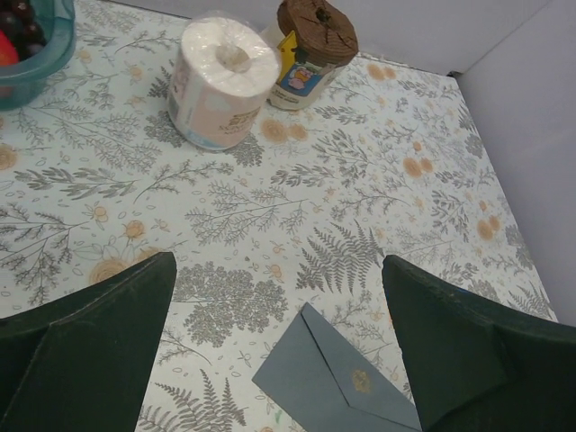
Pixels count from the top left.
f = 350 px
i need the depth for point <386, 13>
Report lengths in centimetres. roughly 61.0 centimetres
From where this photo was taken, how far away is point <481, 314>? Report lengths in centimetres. roughly 8.3 centimetres
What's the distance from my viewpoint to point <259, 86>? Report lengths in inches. roughly 14.5 inches
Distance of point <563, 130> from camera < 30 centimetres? no
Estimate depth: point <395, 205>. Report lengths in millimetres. roughly 556 millimetres
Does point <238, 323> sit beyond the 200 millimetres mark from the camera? yes
